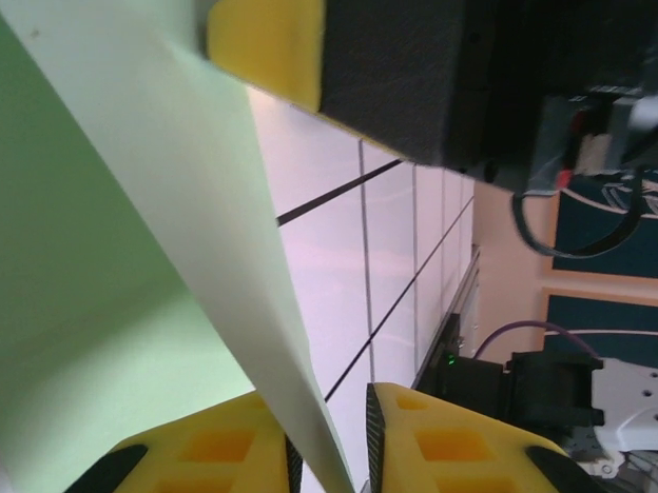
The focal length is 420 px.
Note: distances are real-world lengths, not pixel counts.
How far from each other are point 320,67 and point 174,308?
75 millimetres

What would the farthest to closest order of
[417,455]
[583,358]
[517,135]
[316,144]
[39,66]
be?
[583,358]
[316,144]
[517,135]
[39,66]
[417,455]

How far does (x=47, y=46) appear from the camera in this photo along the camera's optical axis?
82mm

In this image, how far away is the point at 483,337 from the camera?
2.418ft

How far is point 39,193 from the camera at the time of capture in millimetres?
83

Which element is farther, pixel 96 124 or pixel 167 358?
pixel 167 358

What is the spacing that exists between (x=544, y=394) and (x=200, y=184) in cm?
36.2

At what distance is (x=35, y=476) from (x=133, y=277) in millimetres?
46

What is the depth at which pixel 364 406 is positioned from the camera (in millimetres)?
261

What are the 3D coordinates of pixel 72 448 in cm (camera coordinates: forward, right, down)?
(9.4, -5.8, 4.6)

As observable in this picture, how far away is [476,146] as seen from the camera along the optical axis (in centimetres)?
11.4

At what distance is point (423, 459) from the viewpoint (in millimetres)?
60

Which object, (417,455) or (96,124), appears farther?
(96,124)

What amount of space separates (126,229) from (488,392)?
0.380m

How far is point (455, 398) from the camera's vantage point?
1.311ft

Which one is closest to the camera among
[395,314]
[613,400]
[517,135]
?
[517,135]

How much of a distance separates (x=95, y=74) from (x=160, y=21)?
24mm

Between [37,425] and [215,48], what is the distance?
98mm

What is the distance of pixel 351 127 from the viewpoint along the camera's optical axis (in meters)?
0.102

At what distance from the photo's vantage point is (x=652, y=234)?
0.574m

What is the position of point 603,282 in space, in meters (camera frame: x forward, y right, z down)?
(0.626, 0.417, 0.055)

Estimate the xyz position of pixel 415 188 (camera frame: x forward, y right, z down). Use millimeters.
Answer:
(326, 68, -46)
